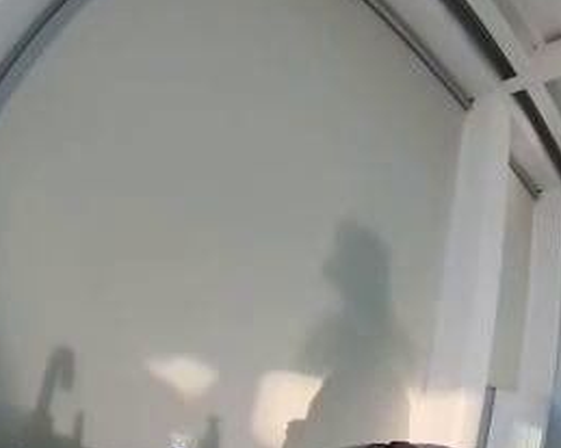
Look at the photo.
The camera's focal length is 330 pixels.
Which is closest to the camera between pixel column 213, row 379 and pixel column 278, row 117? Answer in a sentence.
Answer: It's pixel column 213, row 379.
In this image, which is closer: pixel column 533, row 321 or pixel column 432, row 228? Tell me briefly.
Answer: Closer: pixel column 432, row 228
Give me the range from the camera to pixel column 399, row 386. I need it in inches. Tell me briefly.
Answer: Somewhere near 38.5 inches.
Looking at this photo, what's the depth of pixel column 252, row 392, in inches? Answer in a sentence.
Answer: The camera is 29.9 inches from pixel column 252, row 392.
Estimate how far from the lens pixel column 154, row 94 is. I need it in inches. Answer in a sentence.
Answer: The depth is 32.5 inches.
